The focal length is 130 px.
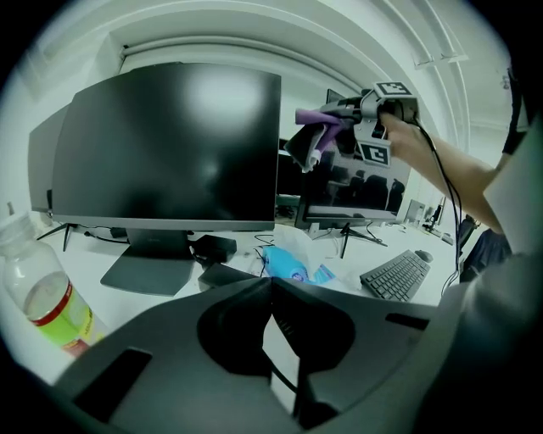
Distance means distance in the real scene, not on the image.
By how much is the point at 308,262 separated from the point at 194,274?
9.56 inches

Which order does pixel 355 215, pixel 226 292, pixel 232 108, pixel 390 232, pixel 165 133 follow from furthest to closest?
pixel 390 232, pixel 355 215, pixel 232 108, pixel 165 133, pixel 226 292

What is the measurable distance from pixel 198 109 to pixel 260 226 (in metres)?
0.229

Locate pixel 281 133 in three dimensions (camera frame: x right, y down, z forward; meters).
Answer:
(0.054, -0.439, 0.626)

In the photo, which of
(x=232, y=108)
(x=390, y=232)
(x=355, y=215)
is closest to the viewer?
(x=232, y=108)

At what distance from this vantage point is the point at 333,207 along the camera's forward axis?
1.227 feet

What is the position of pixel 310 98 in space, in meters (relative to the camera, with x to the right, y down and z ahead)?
(0.239, -0.701, 0.601)

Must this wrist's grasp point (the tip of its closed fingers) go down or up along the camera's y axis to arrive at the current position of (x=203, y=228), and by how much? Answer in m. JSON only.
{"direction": "up", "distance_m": 0.031}

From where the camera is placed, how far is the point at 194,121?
0.530 ft

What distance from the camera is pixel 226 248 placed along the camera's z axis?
26.5 cm

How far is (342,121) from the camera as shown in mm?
205

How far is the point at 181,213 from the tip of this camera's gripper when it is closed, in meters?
0.174

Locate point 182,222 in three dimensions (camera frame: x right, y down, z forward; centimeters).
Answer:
(-14.1, 1.3, 18.2)

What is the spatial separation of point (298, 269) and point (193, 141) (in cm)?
28.4

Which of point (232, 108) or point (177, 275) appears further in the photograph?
point (177, 275)

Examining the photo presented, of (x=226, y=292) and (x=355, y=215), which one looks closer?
(x=226, y=292)

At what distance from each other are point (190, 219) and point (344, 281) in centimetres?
38.2

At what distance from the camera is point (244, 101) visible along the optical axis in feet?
0.595

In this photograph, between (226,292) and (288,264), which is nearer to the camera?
(226,292)

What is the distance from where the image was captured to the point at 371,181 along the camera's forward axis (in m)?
0.389

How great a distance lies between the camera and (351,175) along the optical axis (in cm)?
35.2

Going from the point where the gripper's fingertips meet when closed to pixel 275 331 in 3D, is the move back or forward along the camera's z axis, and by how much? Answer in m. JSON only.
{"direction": "forward", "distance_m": 0.063}

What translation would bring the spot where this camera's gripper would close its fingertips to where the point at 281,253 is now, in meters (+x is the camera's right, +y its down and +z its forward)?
(0.014, 0.032, 0.165)

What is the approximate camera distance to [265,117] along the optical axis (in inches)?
7.89

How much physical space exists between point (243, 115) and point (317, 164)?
212 millimetres

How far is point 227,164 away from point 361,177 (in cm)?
41.2

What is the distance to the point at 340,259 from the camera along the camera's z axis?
389 mm
